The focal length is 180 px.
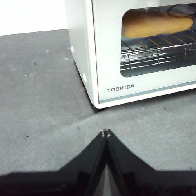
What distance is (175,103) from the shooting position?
12.40 inches

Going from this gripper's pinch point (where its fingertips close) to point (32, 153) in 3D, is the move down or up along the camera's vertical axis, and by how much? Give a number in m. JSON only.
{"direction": "down", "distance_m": 0.043}

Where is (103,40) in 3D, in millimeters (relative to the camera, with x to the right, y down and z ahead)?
(7, -67, 218)

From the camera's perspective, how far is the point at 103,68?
240mm

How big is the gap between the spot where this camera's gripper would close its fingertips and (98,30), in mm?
137

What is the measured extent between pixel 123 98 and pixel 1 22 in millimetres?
573

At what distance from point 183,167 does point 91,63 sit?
0.550ft

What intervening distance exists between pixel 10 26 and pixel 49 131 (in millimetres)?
530

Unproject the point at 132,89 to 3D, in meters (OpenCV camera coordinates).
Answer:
(0.052, -0.012, 0.276)

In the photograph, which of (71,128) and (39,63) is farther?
(39,63)

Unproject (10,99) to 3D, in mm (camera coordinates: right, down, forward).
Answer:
(-161, 3, 349)

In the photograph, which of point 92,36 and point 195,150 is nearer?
point 92,36

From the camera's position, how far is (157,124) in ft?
0.910

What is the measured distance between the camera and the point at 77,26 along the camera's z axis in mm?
265

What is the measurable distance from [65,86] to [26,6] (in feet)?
1.347

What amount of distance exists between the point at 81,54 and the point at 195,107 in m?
0.205

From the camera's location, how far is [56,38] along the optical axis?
610mm

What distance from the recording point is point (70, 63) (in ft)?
1.510

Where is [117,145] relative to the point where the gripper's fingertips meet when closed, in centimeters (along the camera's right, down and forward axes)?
(0.5, -0.3, -2.0)

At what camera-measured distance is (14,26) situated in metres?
0.656

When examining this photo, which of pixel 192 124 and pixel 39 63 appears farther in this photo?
pixel 39 63

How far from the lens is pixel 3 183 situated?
5.4cm

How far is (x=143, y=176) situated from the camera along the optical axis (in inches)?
2.12

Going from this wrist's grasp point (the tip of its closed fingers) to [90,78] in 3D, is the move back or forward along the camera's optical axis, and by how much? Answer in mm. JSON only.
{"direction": "forward", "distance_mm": 126}

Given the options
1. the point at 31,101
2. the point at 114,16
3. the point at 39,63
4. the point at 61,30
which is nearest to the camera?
the point at 114,16

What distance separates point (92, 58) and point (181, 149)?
6.47 inches

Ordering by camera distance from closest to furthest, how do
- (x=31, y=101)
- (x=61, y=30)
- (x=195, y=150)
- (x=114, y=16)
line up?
(x=114, y=16), (x=195, y=150), (x=31, y=101), (x=61, y=30)
